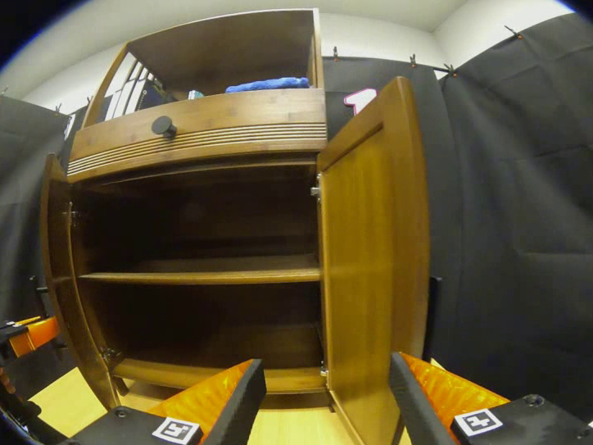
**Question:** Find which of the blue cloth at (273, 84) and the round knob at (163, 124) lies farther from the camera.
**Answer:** The more distant is the blue cloth.

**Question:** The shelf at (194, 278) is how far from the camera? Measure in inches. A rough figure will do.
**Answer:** Depth: 18 in.

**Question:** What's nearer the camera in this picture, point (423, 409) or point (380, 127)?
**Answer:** Point (423, 409).

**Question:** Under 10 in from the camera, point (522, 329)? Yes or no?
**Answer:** no

